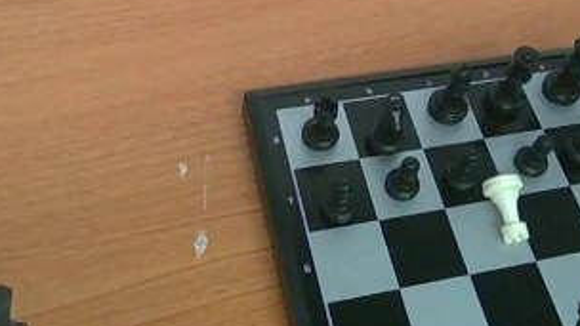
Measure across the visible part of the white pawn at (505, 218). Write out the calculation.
Real size ≈ 2.9 cm
Opposite edges: (500, 177), (508, 243)
Size in pixels = √((508 - 500)² + (243 - 177)²) = 66 px
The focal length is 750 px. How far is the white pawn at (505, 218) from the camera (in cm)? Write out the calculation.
Depth = focal length × real size / size in pixels = 750 × 2.9 / 66 = 33.0 cm
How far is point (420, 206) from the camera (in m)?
0.34
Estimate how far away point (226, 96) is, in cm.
38.2
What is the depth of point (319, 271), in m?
0.32
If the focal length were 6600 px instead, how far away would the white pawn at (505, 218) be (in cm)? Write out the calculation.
Depth = focal length × real size / size in pixels = 6600 × 2.9 / 66 = 290.0 cm
